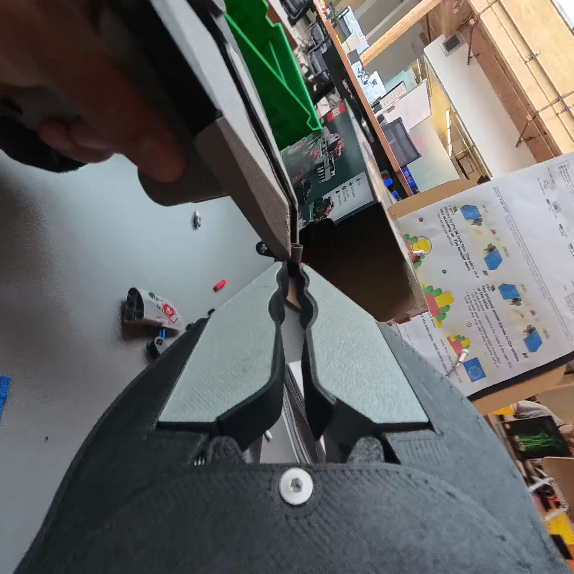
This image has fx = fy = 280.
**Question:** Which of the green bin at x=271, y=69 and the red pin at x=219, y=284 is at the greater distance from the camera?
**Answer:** green bin

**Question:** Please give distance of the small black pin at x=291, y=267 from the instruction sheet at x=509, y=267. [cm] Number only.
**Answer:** 43.2

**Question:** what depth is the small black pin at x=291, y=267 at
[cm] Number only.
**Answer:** 14.2

